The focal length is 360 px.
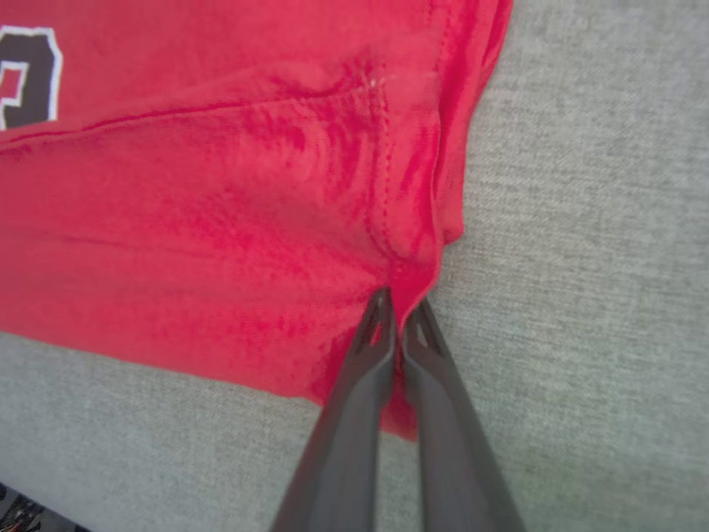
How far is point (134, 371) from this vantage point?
12.8 cm

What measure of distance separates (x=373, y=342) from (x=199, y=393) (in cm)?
6.8

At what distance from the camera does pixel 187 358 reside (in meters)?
0.116

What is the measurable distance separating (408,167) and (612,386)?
0.245ft

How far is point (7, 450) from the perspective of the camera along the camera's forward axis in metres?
0.152

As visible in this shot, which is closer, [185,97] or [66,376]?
[185,97]

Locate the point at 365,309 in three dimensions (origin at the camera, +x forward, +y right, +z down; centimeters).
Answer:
(9.2, 0.3, 1.1)

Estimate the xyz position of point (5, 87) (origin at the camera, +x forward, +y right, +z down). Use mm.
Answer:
(134, -126, -65)

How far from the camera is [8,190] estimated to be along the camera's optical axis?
5.16 inches

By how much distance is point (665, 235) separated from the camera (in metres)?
0.080

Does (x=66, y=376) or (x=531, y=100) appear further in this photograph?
(x=66, y=376)

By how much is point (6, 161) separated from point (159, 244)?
0.232 feet

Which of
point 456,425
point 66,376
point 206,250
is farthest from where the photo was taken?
point 66,376

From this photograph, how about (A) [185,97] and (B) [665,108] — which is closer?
(B) [665,108]

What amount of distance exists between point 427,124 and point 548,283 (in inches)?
1.97

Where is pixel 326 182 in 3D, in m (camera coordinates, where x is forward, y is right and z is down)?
(0.096, -0.007, -0.022)

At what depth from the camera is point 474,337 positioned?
0.309 ft

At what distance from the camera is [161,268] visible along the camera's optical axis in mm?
116

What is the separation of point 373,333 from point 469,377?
3.0 cm

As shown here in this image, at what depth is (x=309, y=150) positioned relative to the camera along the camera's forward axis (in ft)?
0.322

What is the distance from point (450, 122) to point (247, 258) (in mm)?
67

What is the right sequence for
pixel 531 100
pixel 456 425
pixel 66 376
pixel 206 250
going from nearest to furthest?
pixel 456 425 < pixel 531 100 < pixel 206 250 < pixel 66 376

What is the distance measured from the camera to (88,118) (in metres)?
0.118
